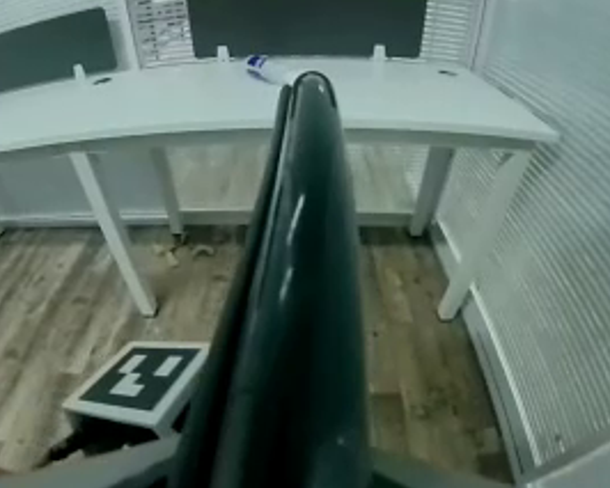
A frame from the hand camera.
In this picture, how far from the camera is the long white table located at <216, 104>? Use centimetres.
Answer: 79.4 centimetres.
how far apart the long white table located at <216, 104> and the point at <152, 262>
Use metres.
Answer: 0.893 metres.
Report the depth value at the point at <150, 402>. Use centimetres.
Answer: 14.3 centimetres.
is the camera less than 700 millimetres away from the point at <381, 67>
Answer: No.
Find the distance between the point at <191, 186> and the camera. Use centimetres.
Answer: 152.0 centimetres.
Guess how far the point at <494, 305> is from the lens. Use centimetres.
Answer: 110.3 centimetres.
